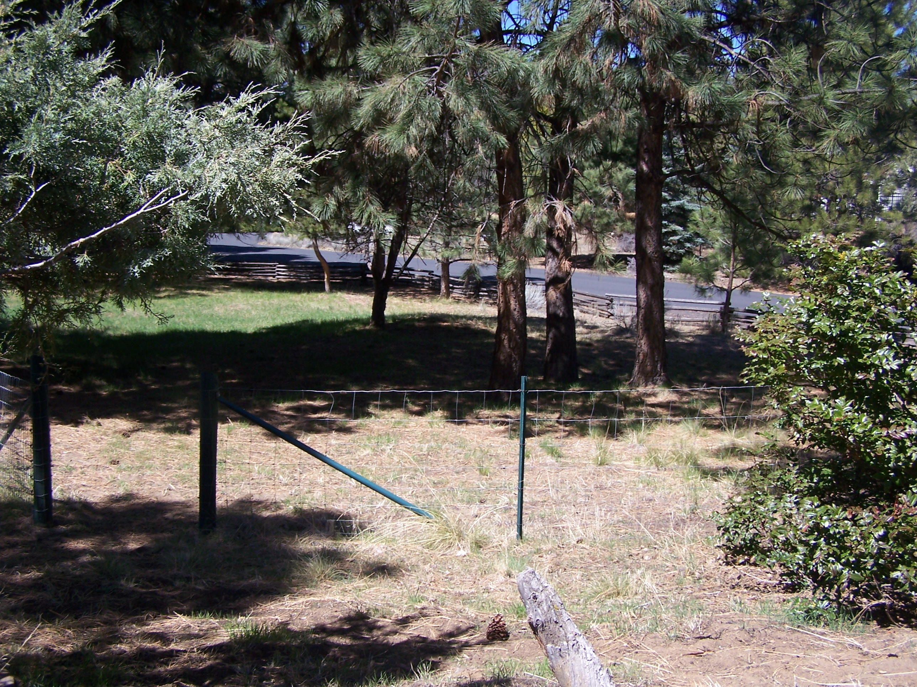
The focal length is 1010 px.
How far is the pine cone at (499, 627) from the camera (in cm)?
425.0
